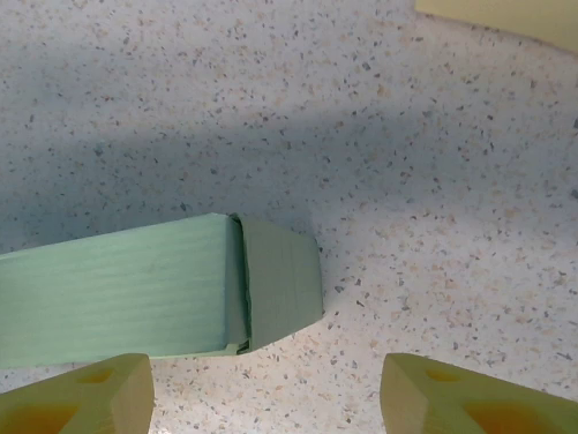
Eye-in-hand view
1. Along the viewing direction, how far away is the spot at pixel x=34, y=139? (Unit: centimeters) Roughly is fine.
29 cm
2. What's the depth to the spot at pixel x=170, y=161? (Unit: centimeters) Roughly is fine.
26 cm
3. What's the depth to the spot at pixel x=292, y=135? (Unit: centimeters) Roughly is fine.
24 cm
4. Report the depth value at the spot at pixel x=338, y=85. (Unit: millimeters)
236 mm
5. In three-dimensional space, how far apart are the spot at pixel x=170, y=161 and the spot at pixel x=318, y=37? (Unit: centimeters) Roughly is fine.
11 cm
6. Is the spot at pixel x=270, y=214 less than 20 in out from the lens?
yes
